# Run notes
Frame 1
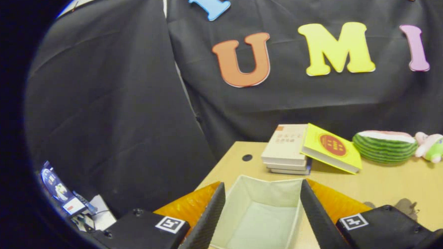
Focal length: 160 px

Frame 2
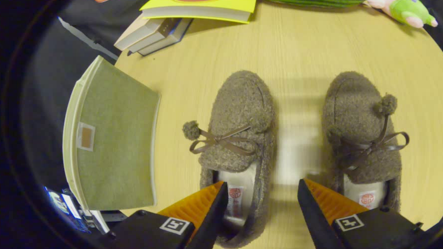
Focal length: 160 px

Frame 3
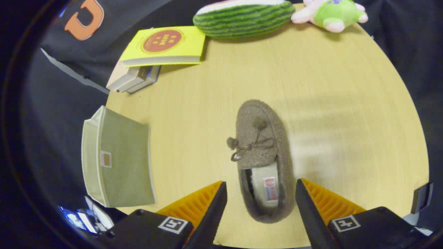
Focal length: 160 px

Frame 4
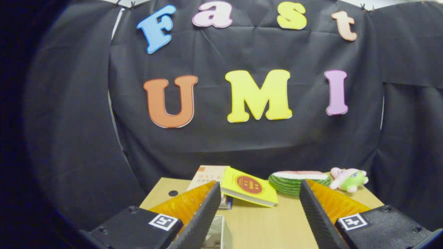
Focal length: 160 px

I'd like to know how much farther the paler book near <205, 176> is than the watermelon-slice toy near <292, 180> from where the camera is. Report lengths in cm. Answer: 13.7 centimeters
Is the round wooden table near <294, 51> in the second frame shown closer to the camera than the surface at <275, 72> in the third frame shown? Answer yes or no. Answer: yes
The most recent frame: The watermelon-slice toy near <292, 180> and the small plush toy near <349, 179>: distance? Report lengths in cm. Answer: 28.0 centimeters
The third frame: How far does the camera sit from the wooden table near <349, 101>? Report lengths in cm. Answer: 23.4 centimeters
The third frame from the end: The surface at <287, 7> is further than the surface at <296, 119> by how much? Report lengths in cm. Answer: 7.6 centimeters
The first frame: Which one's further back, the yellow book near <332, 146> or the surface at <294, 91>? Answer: the surface at <294, 91>
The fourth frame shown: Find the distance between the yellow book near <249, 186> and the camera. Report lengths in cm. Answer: 65.0 centimeters
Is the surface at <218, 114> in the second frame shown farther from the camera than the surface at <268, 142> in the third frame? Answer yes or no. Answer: no
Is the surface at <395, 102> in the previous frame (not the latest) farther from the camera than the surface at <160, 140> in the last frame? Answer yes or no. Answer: no
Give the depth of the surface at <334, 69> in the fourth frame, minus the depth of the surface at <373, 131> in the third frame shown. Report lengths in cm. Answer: 50.1 centimeters
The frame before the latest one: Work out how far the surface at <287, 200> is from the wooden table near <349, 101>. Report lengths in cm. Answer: 24.3 centimeters
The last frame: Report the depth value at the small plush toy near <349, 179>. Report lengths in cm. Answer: 50.7 centimeters
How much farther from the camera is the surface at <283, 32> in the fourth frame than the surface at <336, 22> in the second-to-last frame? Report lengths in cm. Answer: 46.9 centimeters
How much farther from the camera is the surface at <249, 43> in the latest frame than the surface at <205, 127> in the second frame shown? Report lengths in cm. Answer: 48.1 centimeters
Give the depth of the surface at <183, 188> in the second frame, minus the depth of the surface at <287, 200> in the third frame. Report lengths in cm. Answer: 5.9 centimeters
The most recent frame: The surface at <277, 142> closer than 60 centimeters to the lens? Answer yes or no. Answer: no
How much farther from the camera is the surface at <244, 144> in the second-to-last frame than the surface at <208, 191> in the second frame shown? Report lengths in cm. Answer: 11.3 centimeters
